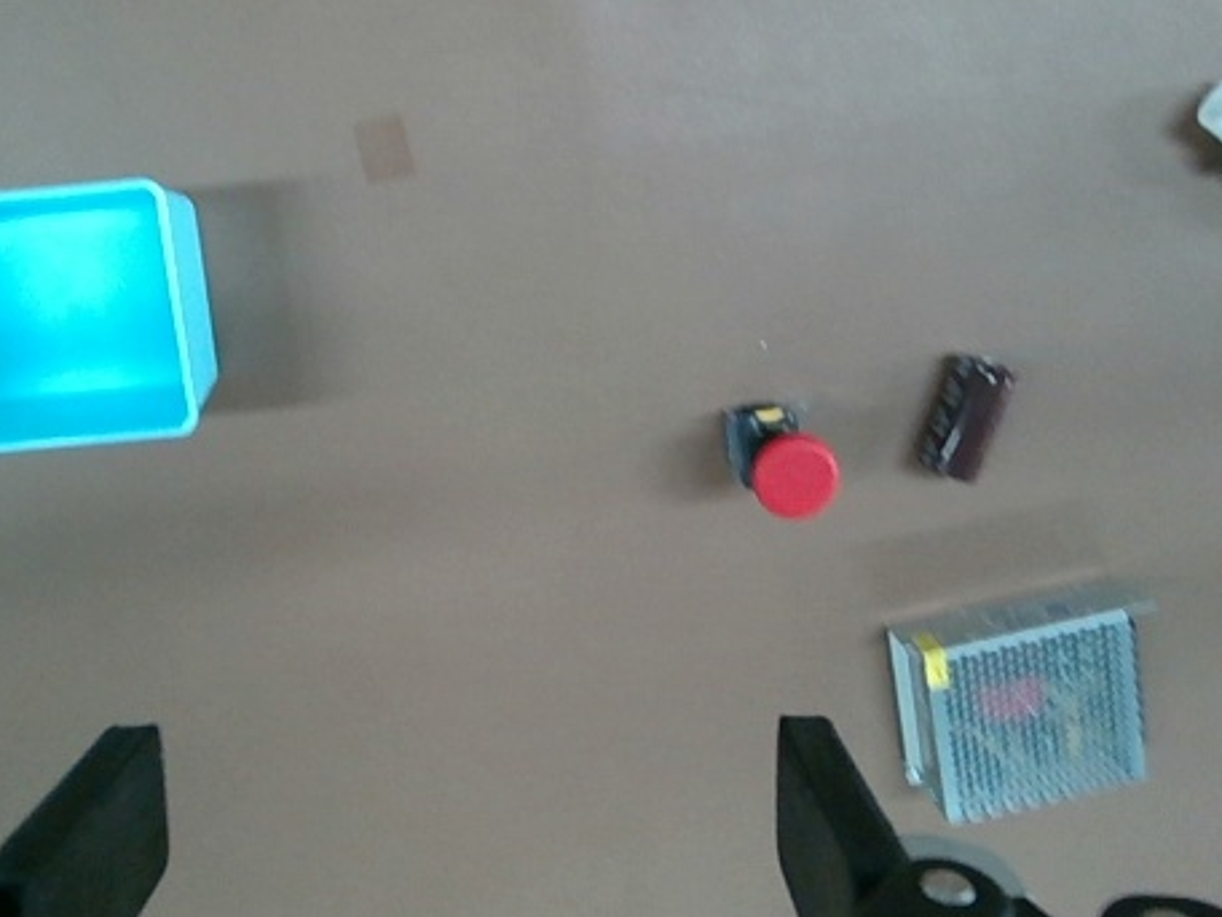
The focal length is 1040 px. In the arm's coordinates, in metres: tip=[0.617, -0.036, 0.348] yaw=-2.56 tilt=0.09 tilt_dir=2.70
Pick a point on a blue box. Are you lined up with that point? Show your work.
Blue box: pixel (25, 320)
Where the gripper would land: (486, 357)
Error right in the image ≈ -0.224 m
Error up in the image ≈ 0.025 m
Image right, in the arm's axes = (cos(yaw), sin(yaw)) = (cos(-2.56), sin(-2.56)) = (-0.836, -0.549)
Image up, in the arm's axes = (-sin(yaw), cos(yaw)) = (0.549, -0.836)
Move = error right × image right + error up × image up = -0.224 × (-0.836, -0.549) + 0.025 × (0.549, -0.836) = (0.201, 0.102) m
Goal = tip + move = (0.617, -0.036) + (0.201, 0.102) = (0.818, 0.066) m
Distance to move = √(0.201² + 0.102²) = 0.225 m
Lined up (within 0.02 m)? 0.225 ≥ 0.02, so no
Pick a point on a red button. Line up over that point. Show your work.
Red button: pixel (797, 475)
Where the gripper would land: (486, 357)
Error right in the image ≈ 0.140 m
Error up in the image ≈ -0.046 m
Image right, in the arm's axes = (cos(yaw), sin(yaw)) = (cos(-2.56), sin(-2.56)) = (-0.836, -0.549)
Image up, in the arm's axes = (-sin(yaw), cos(yaw)) = (0.549, -0.836)
Move = error right × image right + error up × image up = 0.140 × (-0.836, -0.549) + (-0.046) × (0.549, -0.836) = (-0.142, -0.038) m
Goal = tip + move = (0.617, -0.036) + (-0.142, -0.038) = (0.475, -0.074) m
Distance to move = √((-0.142)² + (-0.038)²) = 0.147 m
Already lined up (within 0.02 m)? 0.147 ≥ 0.02, so no
